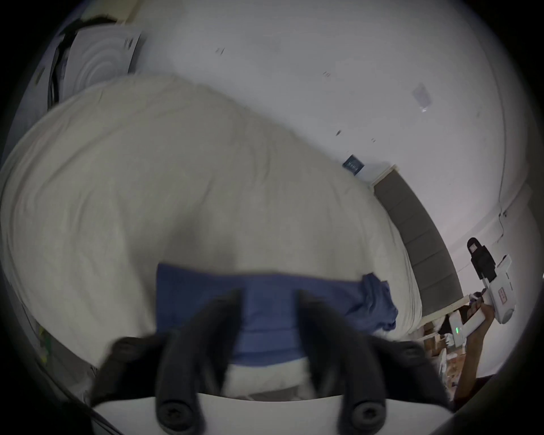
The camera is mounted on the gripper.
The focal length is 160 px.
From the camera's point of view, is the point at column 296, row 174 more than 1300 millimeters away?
No.
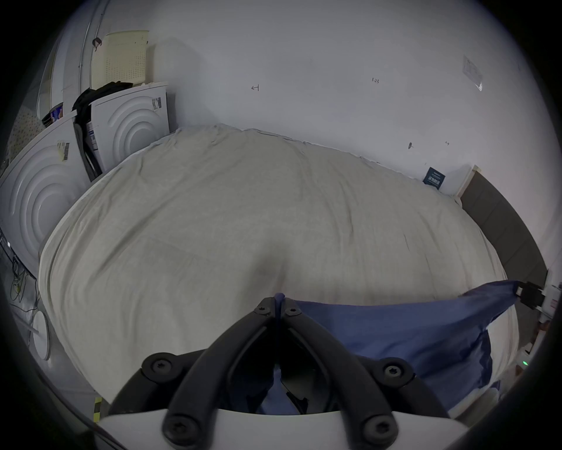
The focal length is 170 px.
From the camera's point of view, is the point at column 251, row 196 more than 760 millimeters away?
No.
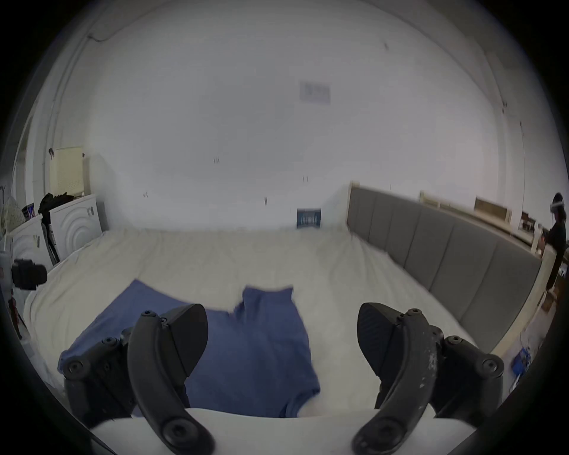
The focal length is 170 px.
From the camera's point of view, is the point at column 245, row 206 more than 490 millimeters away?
Yes.
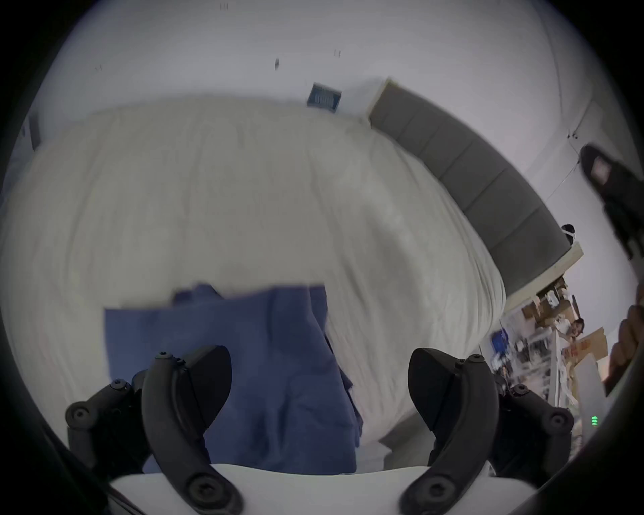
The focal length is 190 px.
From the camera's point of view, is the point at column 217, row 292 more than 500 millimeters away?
No.
